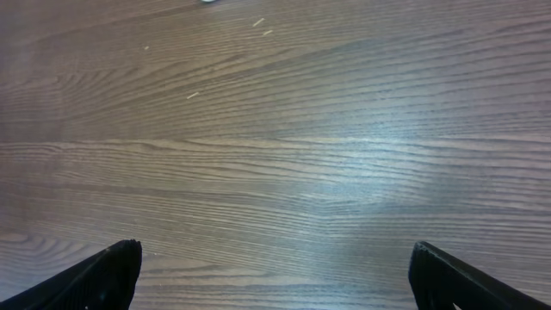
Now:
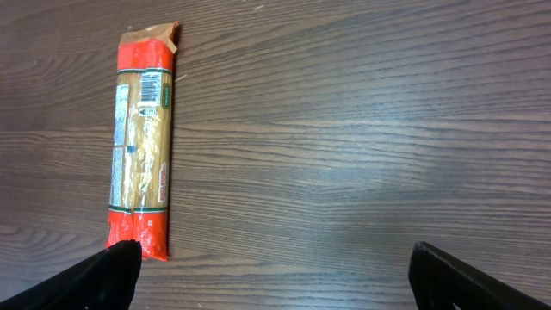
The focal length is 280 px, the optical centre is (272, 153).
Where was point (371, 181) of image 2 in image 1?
[372, 195]
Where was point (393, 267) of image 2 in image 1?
[393, 279]
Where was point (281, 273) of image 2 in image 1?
[285, 284]
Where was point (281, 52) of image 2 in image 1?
[288, 74]
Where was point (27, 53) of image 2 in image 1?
[49, 70]
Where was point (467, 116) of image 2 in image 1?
[463, 136]
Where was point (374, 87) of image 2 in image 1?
[374, 107]
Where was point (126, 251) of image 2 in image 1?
on the gripper
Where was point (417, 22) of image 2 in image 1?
[414, 49]
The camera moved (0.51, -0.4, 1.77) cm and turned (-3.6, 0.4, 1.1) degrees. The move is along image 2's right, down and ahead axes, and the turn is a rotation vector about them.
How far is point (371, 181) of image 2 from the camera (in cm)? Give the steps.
Match in image 1: (372, 195)
Lens distortion: small
Corrected for the turn = (372, 195) rotated by (3.6, -0.4, -1.1) degrees = (370, 175)
Parallax in y = 175 − 181 = -6 px, too small to triangulate
Depth by eye ≈ 29.6 cm
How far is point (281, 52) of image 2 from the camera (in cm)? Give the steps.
Match in image 1: (288, 74)
Lens distortion: small
Corrected for the turn = (288, 74) rotated by (3.6, -0.4, -1.1) degrees = (285, 54)
Parallax in x = 285 − 281 = 4 px, too small to triangulate
Depth by eye ≈ 33.9 cm
